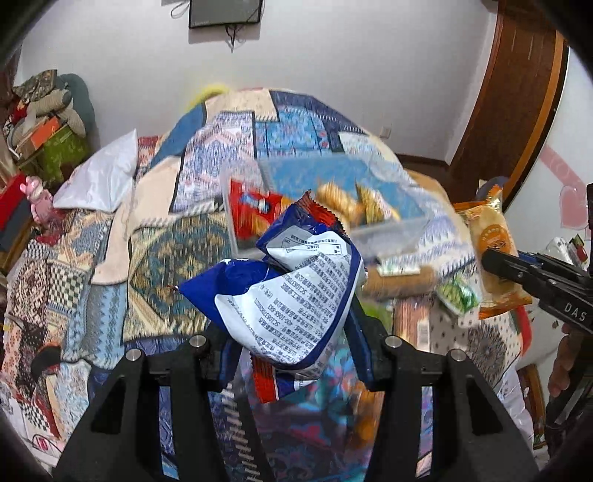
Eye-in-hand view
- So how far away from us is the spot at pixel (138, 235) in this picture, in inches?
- Its depth is about 11.5 in.
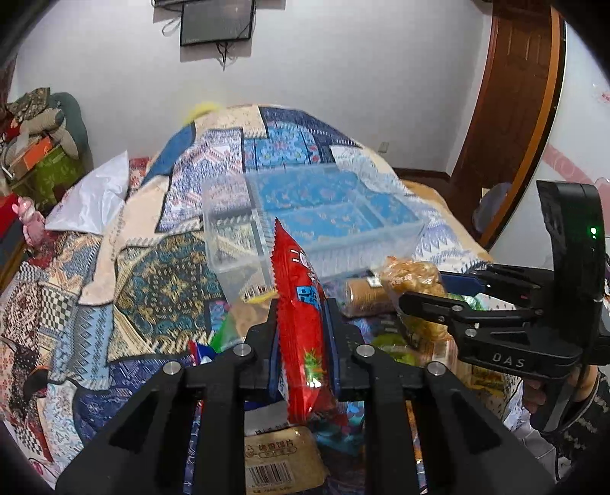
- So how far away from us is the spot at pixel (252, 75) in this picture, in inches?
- Its depth is about 42.1 in.
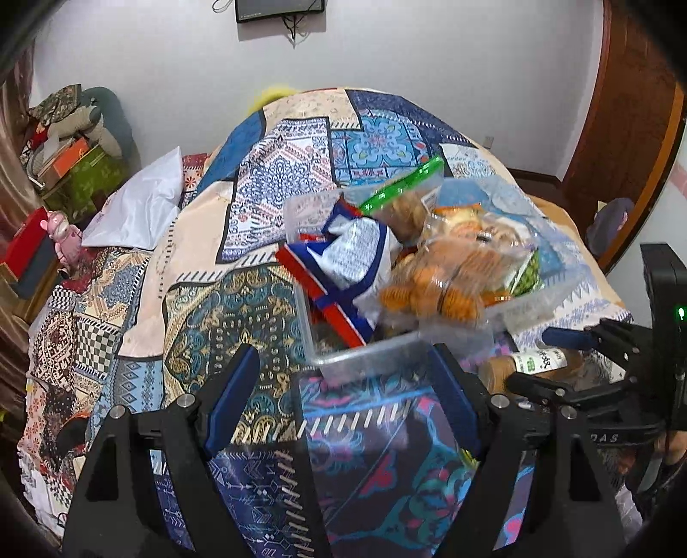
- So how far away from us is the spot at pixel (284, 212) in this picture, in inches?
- Its depth is about 8.6 in.
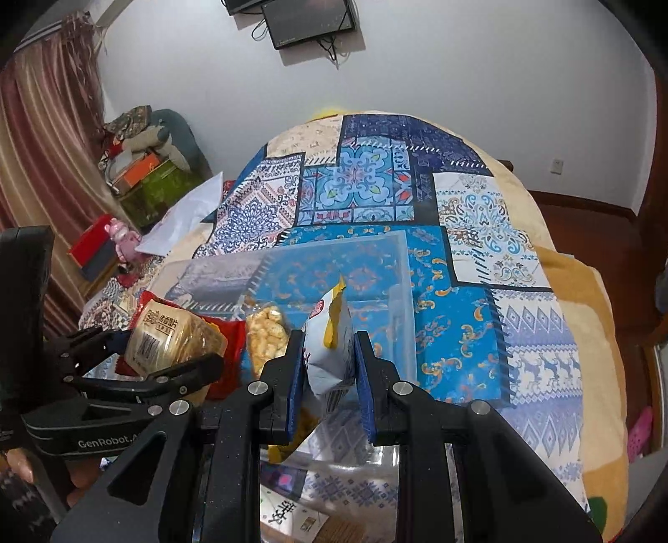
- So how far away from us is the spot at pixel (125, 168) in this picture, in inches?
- Its depth is about 43.2 in.
